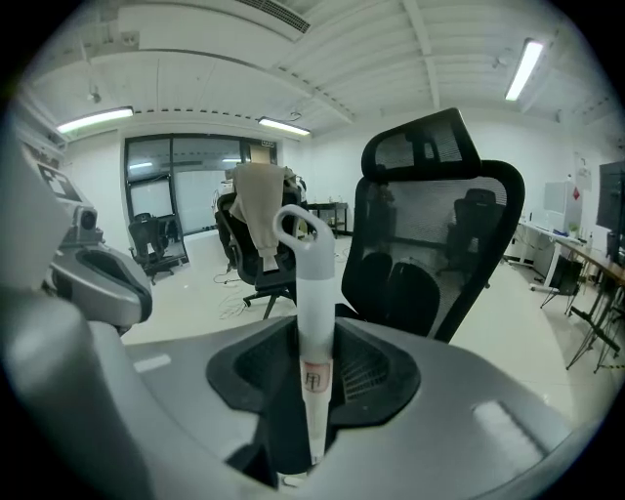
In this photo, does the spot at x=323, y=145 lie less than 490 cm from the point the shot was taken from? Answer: yes
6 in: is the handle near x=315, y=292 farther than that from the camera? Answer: no
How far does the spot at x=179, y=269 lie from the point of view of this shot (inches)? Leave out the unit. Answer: 84.0
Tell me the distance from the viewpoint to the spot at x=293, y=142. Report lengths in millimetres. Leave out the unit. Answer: 3448
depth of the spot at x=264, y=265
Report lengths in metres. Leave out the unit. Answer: 0.926
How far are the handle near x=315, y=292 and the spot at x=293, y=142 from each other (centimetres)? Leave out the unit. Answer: 442.1
